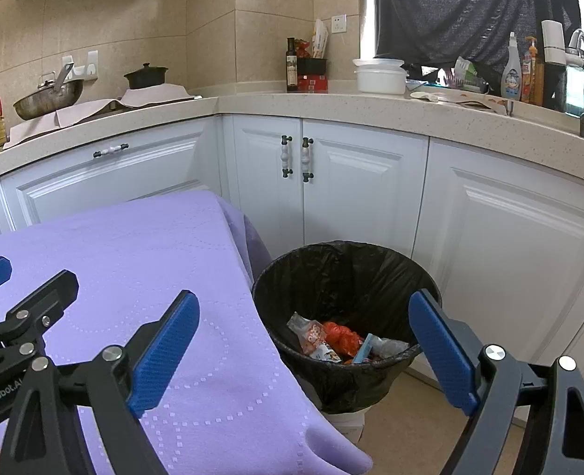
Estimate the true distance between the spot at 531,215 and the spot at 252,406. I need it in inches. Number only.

19.8

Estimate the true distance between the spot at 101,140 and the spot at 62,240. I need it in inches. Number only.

17.8

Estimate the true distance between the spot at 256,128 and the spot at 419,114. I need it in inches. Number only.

20.9

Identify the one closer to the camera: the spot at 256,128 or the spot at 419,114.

spot at 419,114

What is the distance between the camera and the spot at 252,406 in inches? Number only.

7.1

